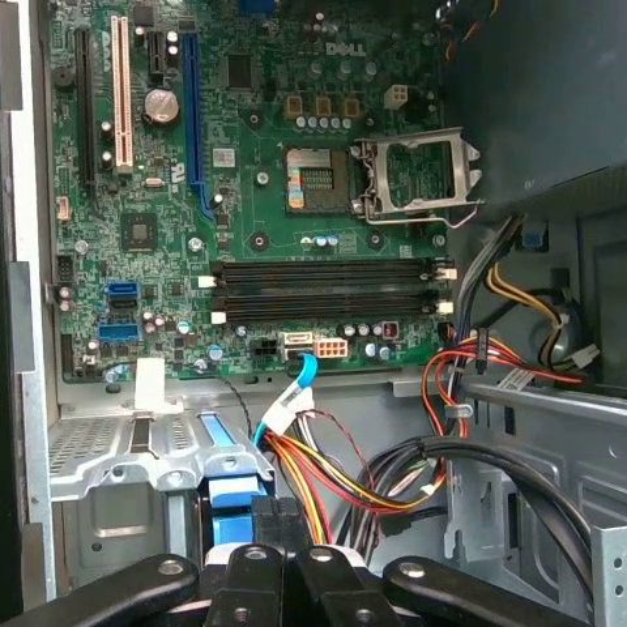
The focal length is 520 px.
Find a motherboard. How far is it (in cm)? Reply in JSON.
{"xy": [221, 248], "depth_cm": 30.7}
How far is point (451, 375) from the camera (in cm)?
31.9
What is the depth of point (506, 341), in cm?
35.2
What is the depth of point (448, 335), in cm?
32.1
